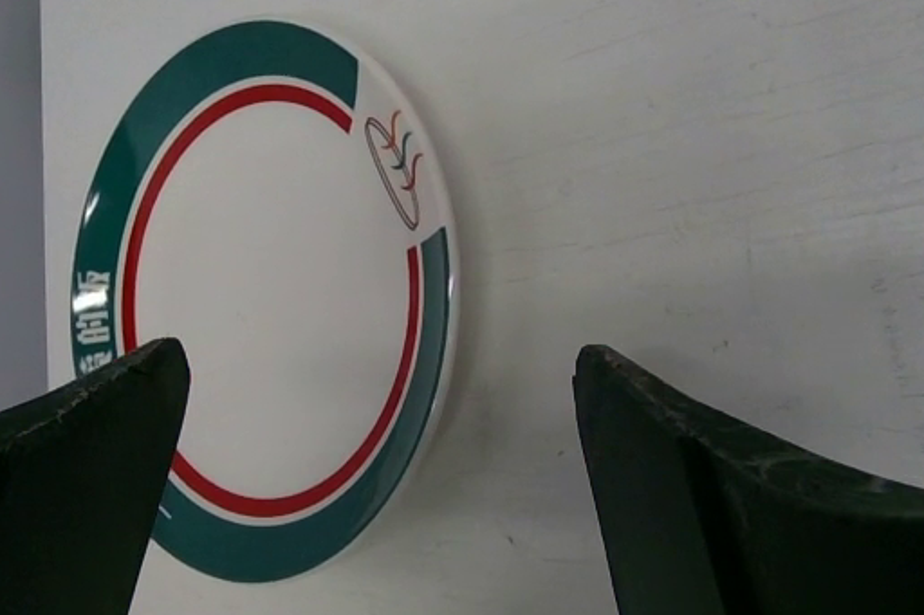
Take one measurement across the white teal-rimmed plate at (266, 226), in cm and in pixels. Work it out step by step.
Actual size ~ 19.2 cm
Edge pixels: (263, 20), (263, 579)
Size in the image = 579 - 20 = 559 px
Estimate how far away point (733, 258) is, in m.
0.176
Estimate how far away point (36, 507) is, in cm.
9.1
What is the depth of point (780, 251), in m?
0.169
